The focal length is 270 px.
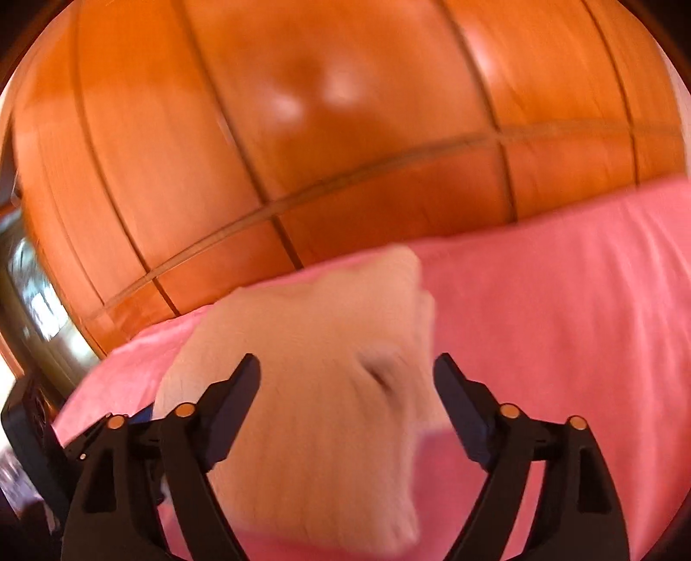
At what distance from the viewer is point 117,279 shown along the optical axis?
57.6cm

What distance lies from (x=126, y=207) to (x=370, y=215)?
568 mm

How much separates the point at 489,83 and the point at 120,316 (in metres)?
1.139

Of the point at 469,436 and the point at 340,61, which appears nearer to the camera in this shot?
the point at 469,436

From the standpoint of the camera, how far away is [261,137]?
0.369 meters

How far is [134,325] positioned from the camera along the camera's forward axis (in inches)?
26.33

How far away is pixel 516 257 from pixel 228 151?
0.463m

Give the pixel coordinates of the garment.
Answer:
(302, 389)

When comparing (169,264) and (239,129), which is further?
(169,264)

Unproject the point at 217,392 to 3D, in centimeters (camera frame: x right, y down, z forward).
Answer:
(-4.6, 3.7, 8.3)

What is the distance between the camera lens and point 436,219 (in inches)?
16.41

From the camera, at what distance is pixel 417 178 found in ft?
1.263

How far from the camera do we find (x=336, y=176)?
39.7cm

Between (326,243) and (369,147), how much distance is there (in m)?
0.182

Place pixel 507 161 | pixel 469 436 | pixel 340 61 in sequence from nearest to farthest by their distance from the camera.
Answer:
pixel 469 436, pixel 340 61, pixel 507 161

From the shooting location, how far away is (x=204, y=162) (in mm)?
394

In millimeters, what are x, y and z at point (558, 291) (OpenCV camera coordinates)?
(201, 1, 190)

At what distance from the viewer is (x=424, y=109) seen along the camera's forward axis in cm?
32.2
